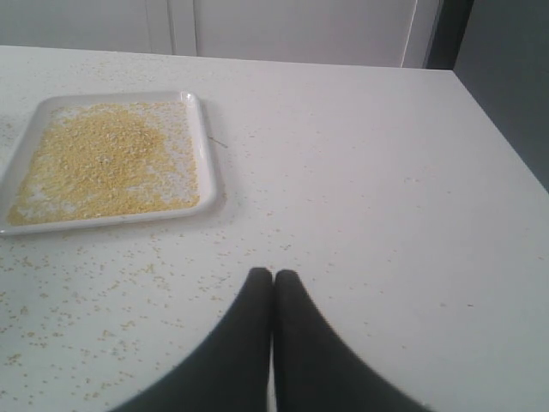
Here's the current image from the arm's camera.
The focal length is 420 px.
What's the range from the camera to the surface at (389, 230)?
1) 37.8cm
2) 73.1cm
1) 37.8cm
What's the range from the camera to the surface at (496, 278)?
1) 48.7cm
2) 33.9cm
2) 33.9cm
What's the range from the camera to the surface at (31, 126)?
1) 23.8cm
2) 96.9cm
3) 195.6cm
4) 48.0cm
4) 48.0cm
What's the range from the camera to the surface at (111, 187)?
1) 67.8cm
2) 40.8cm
2) 40.8cm
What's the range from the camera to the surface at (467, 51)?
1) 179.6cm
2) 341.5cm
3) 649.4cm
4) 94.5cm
4) 94.5cm
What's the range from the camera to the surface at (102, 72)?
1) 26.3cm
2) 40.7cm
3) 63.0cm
3) 63.0cm
